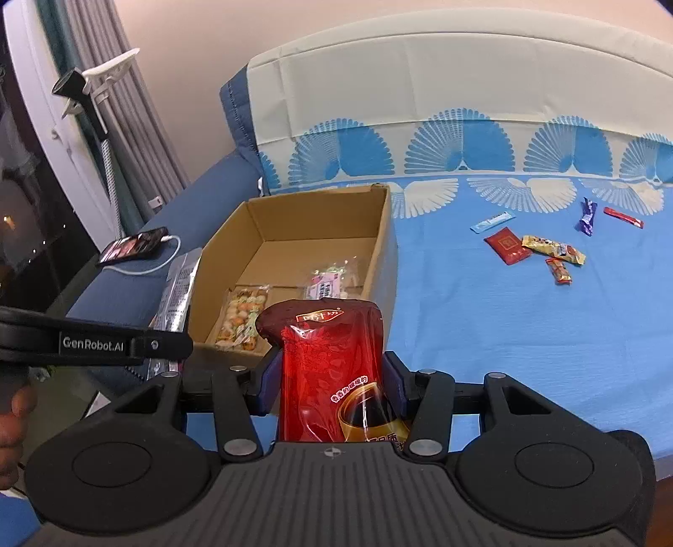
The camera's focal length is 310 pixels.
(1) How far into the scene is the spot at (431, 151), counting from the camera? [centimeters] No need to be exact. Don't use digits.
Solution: sixty-seven centimetres
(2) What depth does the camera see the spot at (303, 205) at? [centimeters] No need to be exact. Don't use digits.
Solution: fifty-six centimetres
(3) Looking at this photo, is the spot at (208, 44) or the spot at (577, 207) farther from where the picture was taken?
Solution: the spot at (208, 44)
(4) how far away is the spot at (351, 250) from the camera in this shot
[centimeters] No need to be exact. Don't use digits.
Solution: fifty-five centimetres
